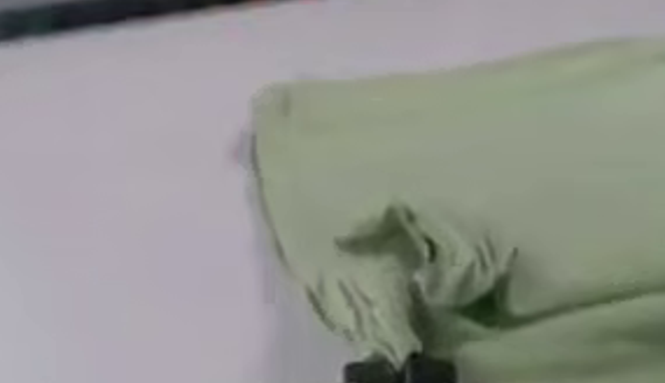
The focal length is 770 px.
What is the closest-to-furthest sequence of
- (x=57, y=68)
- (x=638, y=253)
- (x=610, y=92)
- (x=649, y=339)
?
1. (x=649, y=339)
2. (x=638, y=253)
3. (x=610, y=92)
4. (x=57, y=68)

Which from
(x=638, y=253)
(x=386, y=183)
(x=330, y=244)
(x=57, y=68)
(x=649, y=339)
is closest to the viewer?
(x=649, y=339)

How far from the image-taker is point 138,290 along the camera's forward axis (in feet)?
1.086

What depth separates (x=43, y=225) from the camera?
0.384 metres

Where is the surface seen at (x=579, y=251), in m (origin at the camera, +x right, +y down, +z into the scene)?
(0.097, 0.023, 0.299)

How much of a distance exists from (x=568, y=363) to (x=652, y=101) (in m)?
0.194

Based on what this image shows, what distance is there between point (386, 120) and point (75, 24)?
1071 millimetres

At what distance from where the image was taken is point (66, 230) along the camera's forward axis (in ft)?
1.239

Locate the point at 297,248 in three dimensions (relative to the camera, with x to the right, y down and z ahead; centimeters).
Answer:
(-1.5, 2.4, 32.8)

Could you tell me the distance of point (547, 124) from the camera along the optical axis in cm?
39.4

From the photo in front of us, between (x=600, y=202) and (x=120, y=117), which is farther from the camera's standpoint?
(x=120, y=117)

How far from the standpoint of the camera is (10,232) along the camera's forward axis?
14.99 inches

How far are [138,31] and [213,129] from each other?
19.2 centimetres

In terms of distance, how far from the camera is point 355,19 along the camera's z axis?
570 millimetres

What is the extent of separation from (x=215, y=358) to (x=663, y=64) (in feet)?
0.973

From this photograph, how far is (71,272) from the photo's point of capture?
0.348 meters

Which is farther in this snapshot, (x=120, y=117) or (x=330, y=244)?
(x=120, y=117)

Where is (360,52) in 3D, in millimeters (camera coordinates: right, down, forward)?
(19, -94, 521)

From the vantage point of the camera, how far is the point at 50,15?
52.13 inches

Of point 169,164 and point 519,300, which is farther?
point 169,164

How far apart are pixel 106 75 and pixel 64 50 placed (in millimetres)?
73

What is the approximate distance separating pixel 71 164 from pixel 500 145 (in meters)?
0.235

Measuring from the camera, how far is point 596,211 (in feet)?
1.069
